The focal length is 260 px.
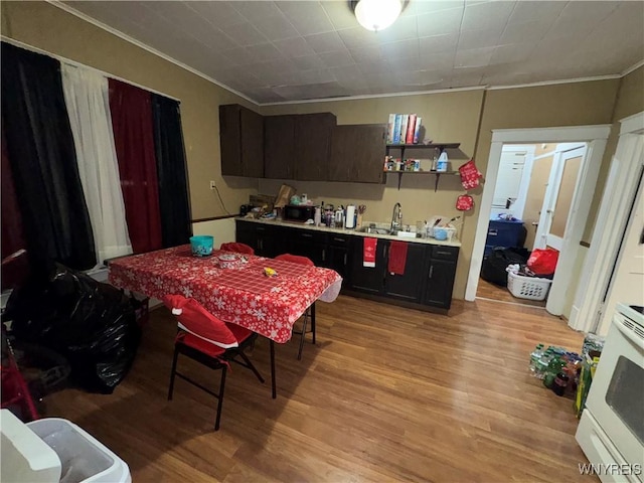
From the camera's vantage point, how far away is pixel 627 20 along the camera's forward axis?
1789 millimetres

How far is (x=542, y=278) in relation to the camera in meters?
3.53

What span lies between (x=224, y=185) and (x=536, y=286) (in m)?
4.48

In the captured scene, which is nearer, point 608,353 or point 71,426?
point 71,426

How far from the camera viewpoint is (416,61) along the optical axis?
8.34 ft

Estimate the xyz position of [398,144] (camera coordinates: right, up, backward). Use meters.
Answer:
(0.94, 1.19, -3.23)

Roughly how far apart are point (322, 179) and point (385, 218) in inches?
41.2

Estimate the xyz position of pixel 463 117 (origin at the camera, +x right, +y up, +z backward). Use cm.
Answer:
(171, 150, -317)

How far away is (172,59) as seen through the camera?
8.97 ft

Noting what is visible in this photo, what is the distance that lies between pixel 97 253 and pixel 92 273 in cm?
18

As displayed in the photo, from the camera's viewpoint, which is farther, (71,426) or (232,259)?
(232,259)

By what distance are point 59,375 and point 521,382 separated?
3362 millimetres

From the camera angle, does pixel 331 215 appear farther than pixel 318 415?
Yes

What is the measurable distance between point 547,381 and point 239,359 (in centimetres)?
244

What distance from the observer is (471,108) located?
10.3 ft

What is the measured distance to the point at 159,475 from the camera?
133 cm

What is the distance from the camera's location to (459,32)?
6.71ft

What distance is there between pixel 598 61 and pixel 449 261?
7.20 ft

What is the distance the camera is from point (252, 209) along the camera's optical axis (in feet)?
13.2

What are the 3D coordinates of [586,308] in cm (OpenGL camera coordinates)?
(280, -71, -279)

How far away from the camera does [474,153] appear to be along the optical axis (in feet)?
10.5

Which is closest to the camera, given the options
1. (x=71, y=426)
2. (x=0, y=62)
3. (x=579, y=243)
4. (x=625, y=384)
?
(x=71, y=426)

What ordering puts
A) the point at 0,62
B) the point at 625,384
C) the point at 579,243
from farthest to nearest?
1. the point at 579,243
2. the point at 0,62
3. the point at 625,384
